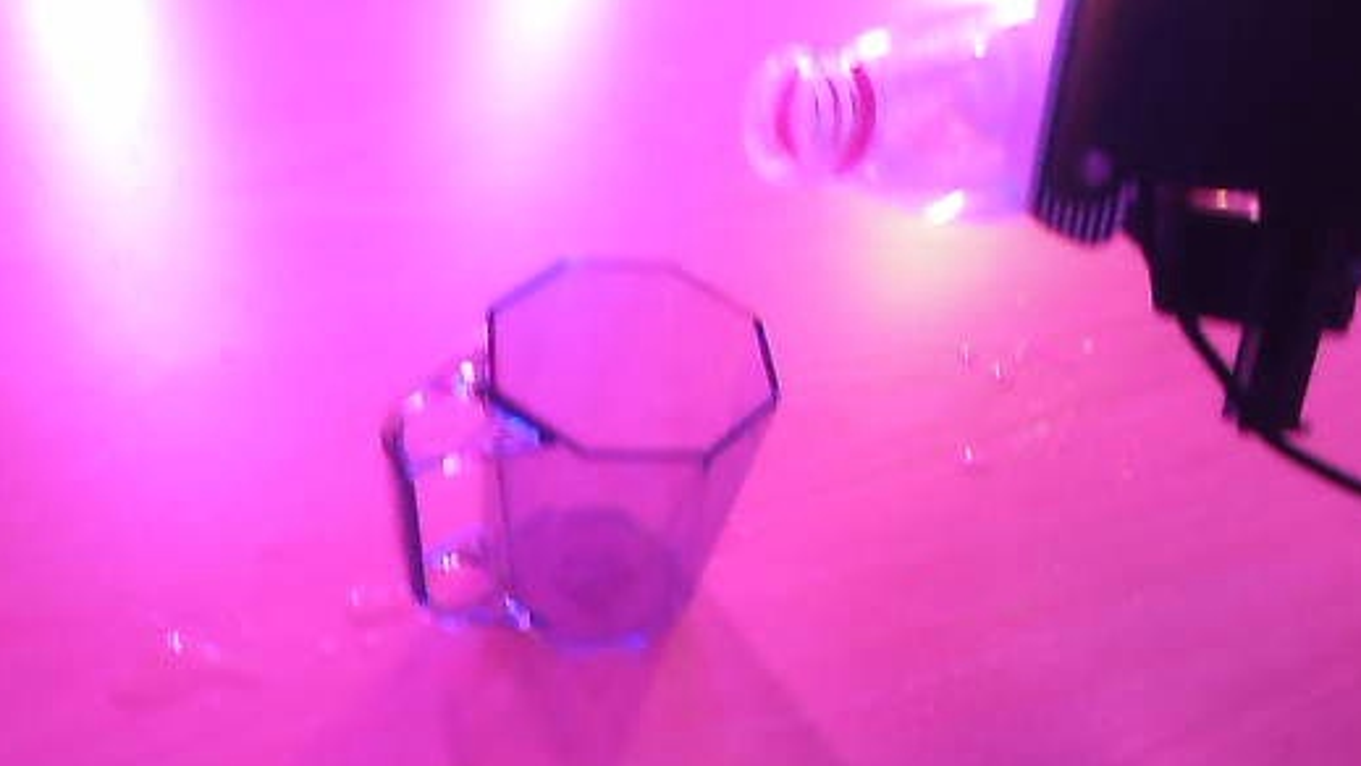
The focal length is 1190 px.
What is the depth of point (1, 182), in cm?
50.3
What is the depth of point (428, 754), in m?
0.34
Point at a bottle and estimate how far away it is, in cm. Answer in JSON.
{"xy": [919, 114], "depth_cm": 30.2}
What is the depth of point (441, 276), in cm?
49.0
